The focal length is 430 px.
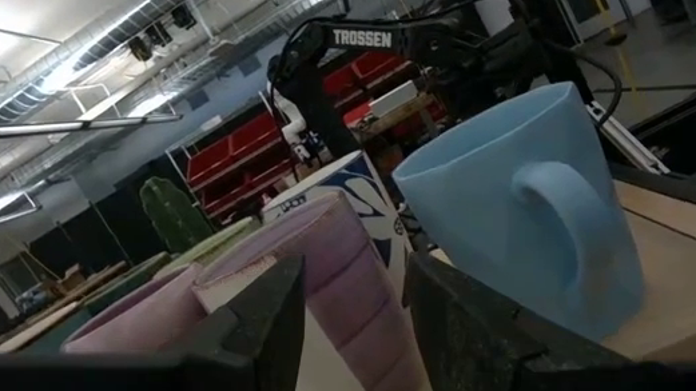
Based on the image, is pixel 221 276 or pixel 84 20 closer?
pixel 221 276

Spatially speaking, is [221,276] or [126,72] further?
[126,72]

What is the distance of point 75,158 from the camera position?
172.79 inches

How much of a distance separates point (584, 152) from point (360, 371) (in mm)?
128

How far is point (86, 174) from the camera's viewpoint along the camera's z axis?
4.429 m

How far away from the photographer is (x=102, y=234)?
12.575 feet

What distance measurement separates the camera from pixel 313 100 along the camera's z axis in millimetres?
705

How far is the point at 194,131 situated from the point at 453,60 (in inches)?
173.54

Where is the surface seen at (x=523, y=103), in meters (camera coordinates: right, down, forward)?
(0.088, -0.046, 0.222)

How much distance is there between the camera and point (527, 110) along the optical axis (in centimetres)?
22.0

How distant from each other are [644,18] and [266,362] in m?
5.899

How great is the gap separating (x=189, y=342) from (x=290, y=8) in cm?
484.0

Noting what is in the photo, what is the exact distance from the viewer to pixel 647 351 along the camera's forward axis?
6.70 inches

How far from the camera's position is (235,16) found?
4.445 m

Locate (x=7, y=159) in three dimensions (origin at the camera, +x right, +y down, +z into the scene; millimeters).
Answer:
(-3442, -365, 4152)

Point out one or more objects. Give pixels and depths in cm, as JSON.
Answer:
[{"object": "lilac mug", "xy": [322, 287], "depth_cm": 17.9}, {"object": "blue mug", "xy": [523, 208], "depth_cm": 16.6}]

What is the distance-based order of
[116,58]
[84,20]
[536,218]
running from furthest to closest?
[116,58]
[84,20]
[536,218]

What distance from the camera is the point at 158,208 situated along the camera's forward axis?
643 mm
